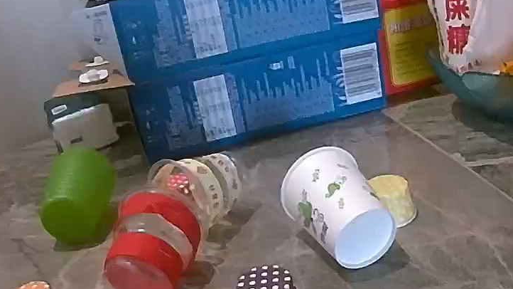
If the green plastic cup at (77, 195) should be pushed toward the white paper cup at (338, 206), do the fingers go on its left or right side in the camera image? Left
Interpolating halfway from the green plastic cup at (77, 195) toward the white paper cup at (338, 206), is the new point to the left or right of where you started? Right
